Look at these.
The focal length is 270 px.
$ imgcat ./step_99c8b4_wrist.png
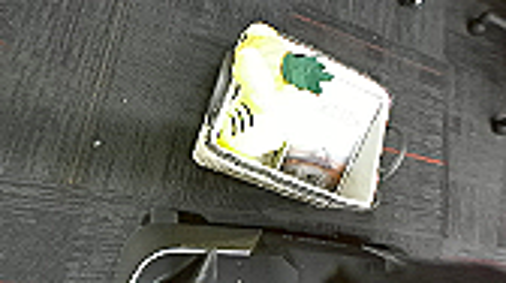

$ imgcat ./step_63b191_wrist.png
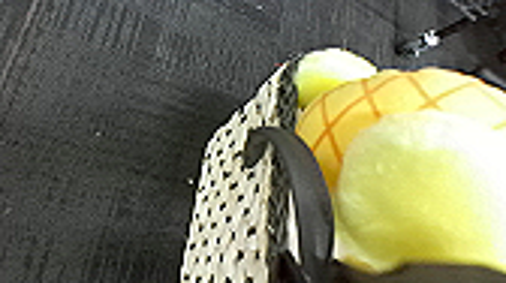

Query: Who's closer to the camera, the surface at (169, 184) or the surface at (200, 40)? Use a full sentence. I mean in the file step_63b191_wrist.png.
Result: Out of the surface at (169, 184) and the surface at (200, 40), closest to the camera is the surface at (169, 184).
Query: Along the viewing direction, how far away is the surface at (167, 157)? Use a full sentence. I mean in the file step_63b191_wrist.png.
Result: The picture puts the surface at (167, 157) at a depth of 46.2 centimetres.
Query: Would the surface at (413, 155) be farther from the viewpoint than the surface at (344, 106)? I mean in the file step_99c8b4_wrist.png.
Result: yes
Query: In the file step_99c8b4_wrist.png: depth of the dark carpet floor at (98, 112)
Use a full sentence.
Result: The z-distance from the camera to the dark carpet floor at (98, 112) is 57.6 centimetres.
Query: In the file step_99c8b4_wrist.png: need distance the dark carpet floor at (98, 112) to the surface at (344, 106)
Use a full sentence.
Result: distance from the dark carpet floor at (98, 112) to the surface at (344, 106) is roughly 55.0 centimetres
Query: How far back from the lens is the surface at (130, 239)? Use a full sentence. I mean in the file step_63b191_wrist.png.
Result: Relative to the camera, the surface at (130, 239) sits at a depth of 41.7 centimetres.
